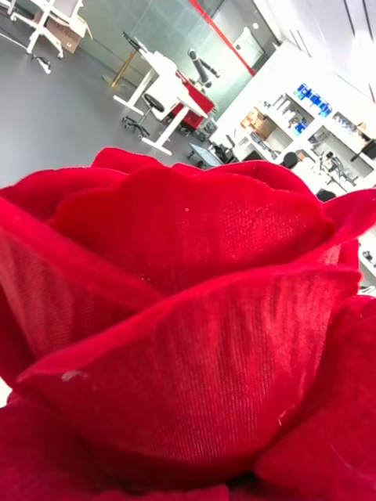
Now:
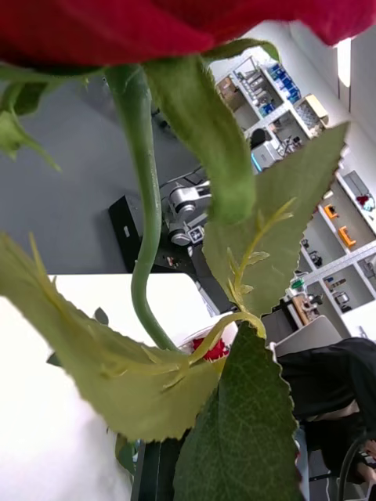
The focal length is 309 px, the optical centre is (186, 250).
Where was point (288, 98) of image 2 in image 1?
[319, 113]
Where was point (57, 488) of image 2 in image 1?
out of view
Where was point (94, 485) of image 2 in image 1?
out of view
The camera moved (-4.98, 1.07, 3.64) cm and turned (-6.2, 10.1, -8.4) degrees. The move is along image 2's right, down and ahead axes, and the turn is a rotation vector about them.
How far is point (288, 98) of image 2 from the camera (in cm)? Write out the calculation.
Same point in image 1: (319, 113)
Lens distortion: small
Corrected for the turn = (319, 113) rotated by (6.2, -10.1, 8.4) degrees = (284, 99)
Shift in x = 284 - 288 = -4 px, too small to triangulate
Depth by eye ≈ 505.0 cm
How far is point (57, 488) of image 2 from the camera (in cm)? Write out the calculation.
Same point in image 1: out of view, so can't triangulate
Depth by eye ≈ 37.4 cm
